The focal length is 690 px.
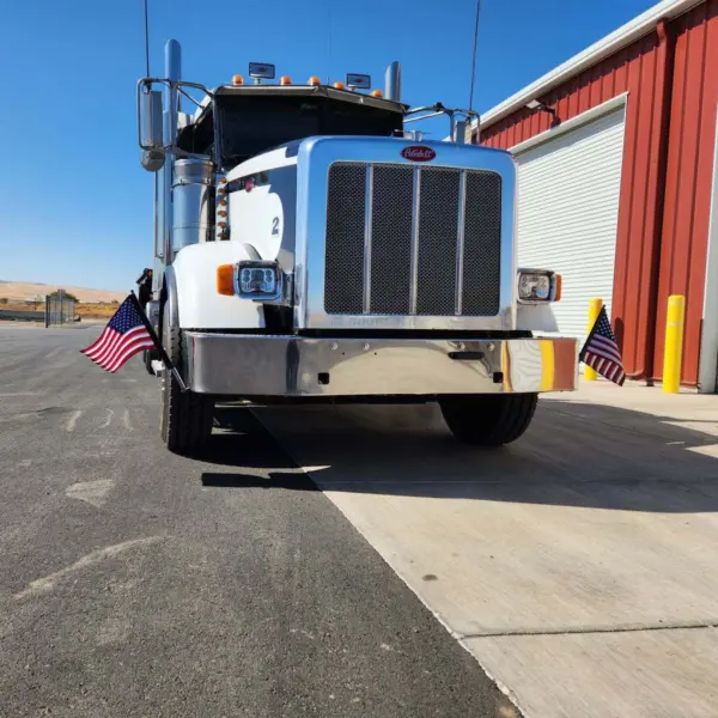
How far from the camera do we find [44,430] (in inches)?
237

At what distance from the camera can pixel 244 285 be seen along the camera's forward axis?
172 inches

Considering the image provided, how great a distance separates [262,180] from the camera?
5.10 m

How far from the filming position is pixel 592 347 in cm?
560

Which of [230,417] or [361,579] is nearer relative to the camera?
[361,579]

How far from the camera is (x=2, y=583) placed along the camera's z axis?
2750mm

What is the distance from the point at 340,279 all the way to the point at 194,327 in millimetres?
986

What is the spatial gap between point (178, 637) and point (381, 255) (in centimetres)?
280

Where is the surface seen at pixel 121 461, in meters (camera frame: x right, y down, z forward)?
(-1.68, 0.72, 4.86)

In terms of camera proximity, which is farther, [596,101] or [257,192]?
[596,101]

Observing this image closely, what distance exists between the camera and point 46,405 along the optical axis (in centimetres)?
746

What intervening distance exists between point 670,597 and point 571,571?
416 millimetres

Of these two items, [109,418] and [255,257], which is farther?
[109,418]

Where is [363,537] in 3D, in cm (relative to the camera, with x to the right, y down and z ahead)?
(2, 89, 341)

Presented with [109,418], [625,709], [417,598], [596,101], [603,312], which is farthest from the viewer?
[596,101]

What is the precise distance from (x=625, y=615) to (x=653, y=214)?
9.18 metres

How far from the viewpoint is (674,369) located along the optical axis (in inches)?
380

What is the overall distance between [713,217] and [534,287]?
585 cm

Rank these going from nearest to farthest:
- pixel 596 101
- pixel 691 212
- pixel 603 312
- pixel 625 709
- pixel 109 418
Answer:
pixel 625 709, pixel 603 312, pixel 109 418, pixel 691 212, pixel 596 101

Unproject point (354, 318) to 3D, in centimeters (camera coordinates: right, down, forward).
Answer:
(-3, -26, 448)

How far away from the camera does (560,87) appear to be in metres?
13.0

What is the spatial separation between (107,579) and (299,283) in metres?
2.22

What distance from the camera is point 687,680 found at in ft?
7.10
